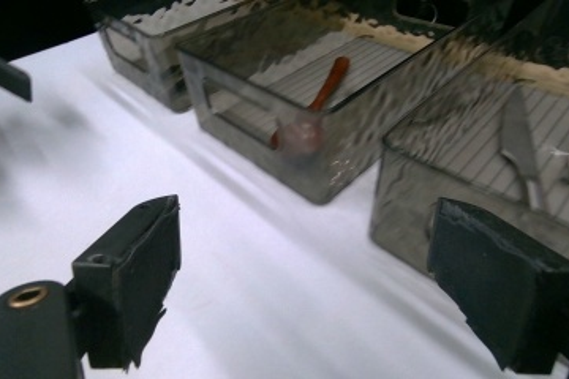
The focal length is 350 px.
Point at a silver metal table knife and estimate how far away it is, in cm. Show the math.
Location: (517, 149)
Edge pixels: (503, 153), (533, 147)
Size in pixels = sqrt((533 - 503)^2 + (153 - 147)^2) = 31 px
True size: about 2.4 cm
Distance from the camera = focal length * true size / size in pixels = 350 * 2.4 / 31 = 27.1 cm
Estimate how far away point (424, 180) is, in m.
0.157
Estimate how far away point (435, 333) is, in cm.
17.0
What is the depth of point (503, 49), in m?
0.243
